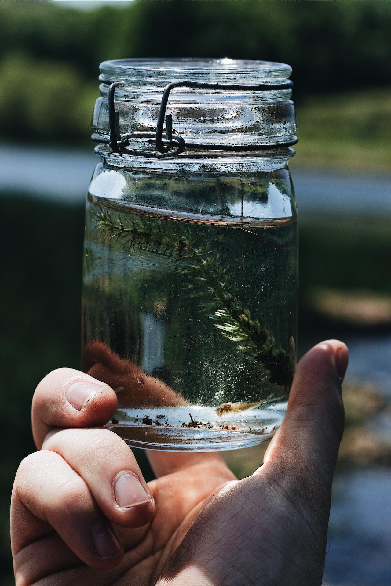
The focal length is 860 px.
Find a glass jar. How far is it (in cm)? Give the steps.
Pixel: (194, 252)
Endpoints: (191, 59), (191, 449)
Size in pixels = 449 - 59 = 390 px
True size ≈ 13.8 cm
Distance = focal length × true size / size in pixels = 860 × 13.8 / 390 = 30.4 cm
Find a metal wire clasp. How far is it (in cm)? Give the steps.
Pixel: (169, 133)
Endpoints: (94, 138), (290, 85)
Size in pixels = √((290 - 94)² + (138 - 85)²) = 203 px
True size ≈ 6.9 cm
Distance = focal length × true size / size in pixels = 860 × 6.9 / 203 = 29.2 cm
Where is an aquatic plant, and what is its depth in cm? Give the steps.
Pixel: (206, 287)
Endpoints: (102, 210), (292, 375)
Size in pixels = √((292 - 102)² + (375 - 210)²) = 252 px
True size ≈ 8.8 cm
Distance = focal length × true size / size in pixels = 860 × 8.8 / 252 = 30.0 cm
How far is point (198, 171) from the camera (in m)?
0.300
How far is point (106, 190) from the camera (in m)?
0.315
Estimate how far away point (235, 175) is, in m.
0.304
